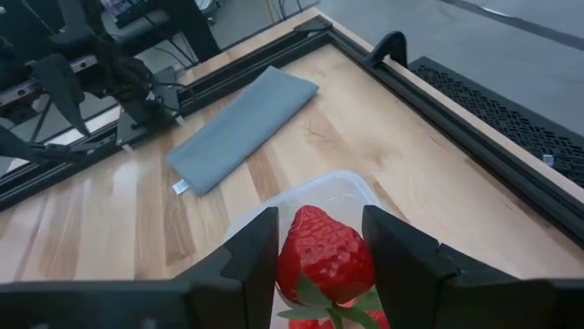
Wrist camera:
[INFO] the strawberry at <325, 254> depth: 9cm
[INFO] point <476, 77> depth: 158cm
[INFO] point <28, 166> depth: 59cm
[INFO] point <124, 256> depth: 38cm
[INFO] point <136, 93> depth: 49cm
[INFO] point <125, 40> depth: 81cm
